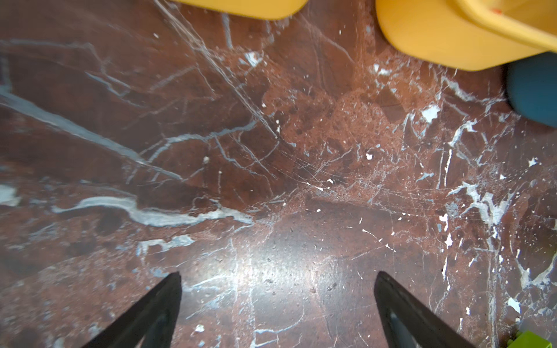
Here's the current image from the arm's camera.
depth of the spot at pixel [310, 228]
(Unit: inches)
6.5 in
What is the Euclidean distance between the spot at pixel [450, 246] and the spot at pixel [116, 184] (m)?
0.304 m
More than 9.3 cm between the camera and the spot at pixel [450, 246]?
yes
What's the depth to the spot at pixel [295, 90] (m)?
0.157 m
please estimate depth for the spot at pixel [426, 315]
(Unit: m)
0.067 m
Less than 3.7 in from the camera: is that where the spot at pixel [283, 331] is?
no
